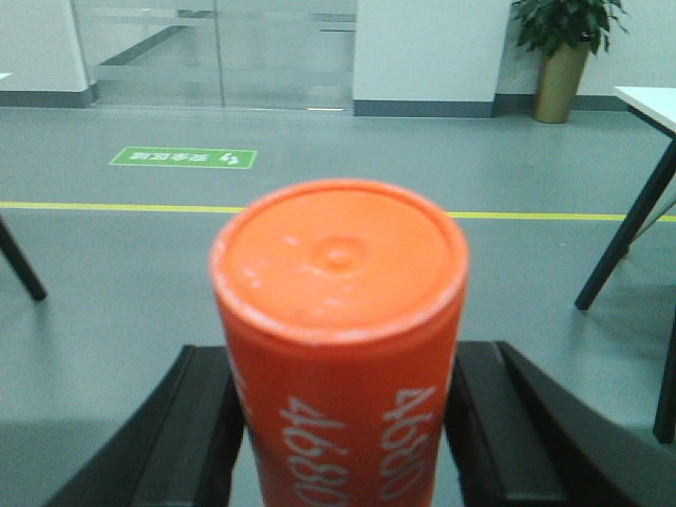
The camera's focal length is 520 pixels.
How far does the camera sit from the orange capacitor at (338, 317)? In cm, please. About 7.9 cm
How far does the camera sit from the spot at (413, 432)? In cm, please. About 9.1 cm
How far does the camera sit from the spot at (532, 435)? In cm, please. About 8.6 cm
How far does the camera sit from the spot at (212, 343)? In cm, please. About 154.8 cm
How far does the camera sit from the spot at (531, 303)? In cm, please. About 180.0 cm
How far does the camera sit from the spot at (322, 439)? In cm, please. About 8.9 cm
